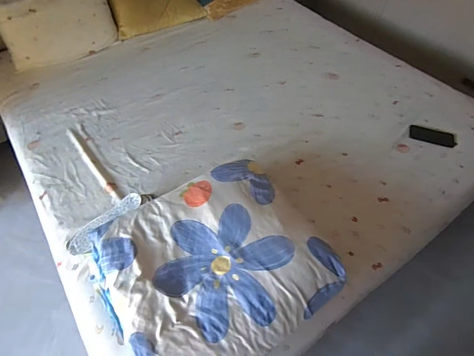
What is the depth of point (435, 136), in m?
1.274
